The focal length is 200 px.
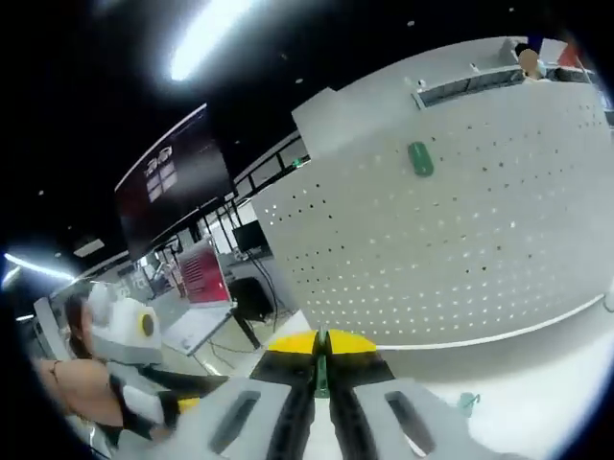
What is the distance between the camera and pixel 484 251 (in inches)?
7.93

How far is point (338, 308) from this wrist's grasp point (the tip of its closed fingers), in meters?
0.262

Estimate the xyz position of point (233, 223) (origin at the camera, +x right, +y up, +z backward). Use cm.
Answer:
(-240.6, 33.0, -534.9)

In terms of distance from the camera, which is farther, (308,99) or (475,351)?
(308,99)

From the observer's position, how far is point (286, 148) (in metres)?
3.872

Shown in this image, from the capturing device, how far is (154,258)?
3938mm

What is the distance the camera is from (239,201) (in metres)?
5.201

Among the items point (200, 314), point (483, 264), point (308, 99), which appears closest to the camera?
point (483, 264)

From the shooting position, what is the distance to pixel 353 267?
1.058 ft

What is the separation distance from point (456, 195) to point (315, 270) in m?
0.266

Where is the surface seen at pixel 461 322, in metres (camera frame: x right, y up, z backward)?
(0.230, -0.141, -0.246)

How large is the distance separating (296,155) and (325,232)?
3.856 metres

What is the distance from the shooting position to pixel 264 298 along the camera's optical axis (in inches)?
98.92

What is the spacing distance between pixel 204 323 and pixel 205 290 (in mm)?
150

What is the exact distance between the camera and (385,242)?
279 mm

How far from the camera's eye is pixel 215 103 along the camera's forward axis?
1937 millimetres

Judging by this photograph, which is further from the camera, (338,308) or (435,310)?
(338,308)

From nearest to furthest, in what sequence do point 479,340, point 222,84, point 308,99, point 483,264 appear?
point 483,264
point 479,340
point 222,84
point 308,99

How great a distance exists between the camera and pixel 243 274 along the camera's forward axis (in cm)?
271.6

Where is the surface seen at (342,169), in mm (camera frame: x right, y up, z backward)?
(33, 93, -273)

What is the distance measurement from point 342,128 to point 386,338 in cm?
278.1

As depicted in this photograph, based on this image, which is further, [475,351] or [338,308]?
[338,308]

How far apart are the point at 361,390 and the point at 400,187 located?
23.8 centimetres

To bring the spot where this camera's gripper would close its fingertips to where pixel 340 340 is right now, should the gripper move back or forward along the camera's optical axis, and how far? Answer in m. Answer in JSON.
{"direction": "back", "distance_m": 0.038}

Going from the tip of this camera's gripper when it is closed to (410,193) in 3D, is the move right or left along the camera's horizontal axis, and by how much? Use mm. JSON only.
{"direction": "right", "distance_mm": 104}

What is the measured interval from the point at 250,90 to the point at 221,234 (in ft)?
14.131

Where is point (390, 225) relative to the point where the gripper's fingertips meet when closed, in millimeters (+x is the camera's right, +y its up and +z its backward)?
(87, 69, -138)
